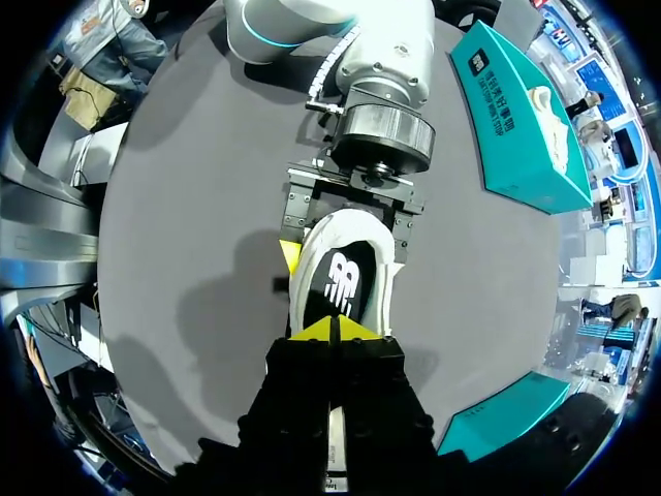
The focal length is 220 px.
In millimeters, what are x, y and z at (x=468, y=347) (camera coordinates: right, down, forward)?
(212, 175, 270)

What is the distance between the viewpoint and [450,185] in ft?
0.936

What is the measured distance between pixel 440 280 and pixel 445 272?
0.014 metres

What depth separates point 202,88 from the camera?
9.23 inches

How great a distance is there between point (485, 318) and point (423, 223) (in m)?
0.200

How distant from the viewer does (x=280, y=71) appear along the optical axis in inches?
10.10

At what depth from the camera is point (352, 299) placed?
0.671 ft

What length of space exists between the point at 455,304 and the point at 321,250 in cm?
23.3

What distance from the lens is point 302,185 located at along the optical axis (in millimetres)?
188

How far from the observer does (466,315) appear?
27.3 cm

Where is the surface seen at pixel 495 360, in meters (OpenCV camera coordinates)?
(0.299, 0.228, 0.279)

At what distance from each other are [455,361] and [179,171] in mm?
483

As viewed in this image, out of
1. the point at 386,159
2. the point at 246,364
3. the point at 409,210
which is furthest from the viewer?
the point at 246,364

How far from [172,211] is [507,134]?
1.603ft

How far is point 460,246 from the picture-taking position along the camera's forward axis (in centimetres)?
27.9

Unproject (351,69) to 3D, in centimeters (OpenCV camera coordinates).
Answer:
(1.5, -15.4, 15.6)

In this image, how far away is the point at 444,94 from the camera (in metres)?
0.308

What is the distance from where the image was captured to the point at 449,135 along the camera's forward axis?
11.64 inches

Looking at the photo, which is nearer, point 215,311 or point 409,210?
point 409,210

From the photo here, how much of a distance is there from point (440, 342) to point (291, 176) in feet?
0.946

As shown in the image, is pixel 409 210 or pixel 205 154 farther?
pixel 205 154

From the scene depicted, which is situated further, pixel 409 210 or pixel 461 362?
pixel 461 362

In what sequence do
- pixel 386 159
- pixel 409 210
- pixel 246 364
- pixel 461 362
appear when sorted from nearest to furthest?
pixel 386 159, pixel 409 210, pixel 246 364, pixel 461 362
